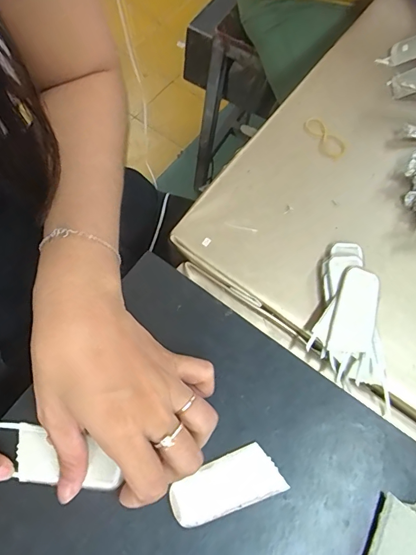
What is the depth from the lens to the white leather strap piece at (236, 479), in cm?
26.8
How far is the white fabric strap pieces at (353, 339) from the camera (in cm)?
32.8
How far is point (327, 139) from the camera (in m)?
0.404
